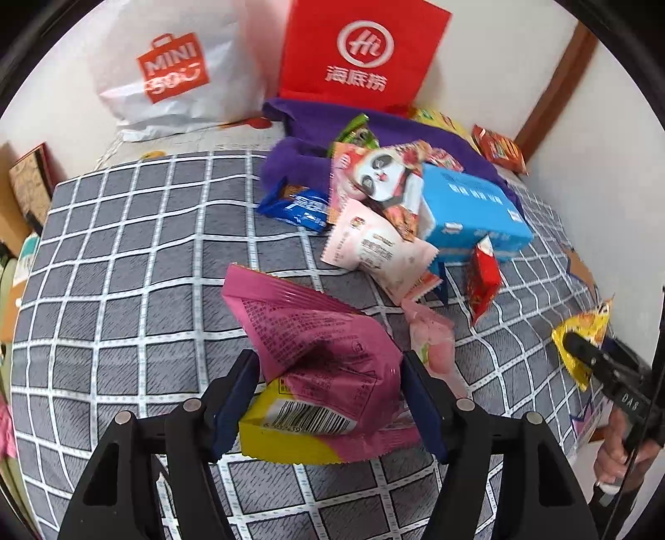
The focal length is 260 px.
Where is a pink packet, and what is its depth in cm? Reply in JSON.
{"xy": [363, 241], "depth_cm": 18.0}
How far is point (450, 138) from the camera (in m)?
0.375
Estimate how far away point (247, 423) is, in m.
0.086
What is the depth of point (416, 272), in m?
0.183
